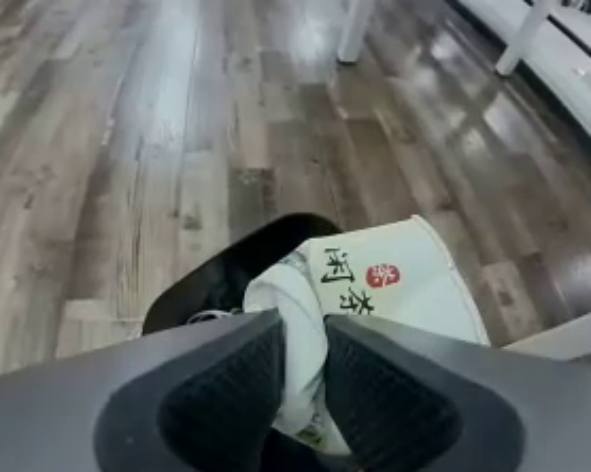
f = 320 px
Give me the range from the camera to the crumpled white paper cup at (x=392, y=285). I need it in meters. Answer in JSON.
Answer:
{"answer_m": 0.130}
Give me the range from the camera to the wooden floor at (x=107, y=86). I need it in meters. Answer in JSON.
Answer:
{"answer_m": 0.729}
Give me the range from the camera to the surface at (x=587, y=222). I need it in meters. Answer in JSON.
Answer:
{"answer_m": 0.737}
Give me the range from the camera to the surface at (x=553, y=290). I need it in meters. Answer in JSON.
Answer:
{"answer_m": 0.624}
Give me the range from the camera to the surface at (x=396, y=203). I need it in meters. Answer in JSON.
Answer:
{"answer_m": 0.681}
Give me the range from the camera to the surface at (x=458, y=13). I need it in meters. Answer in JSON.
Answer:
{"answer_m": 1.309}
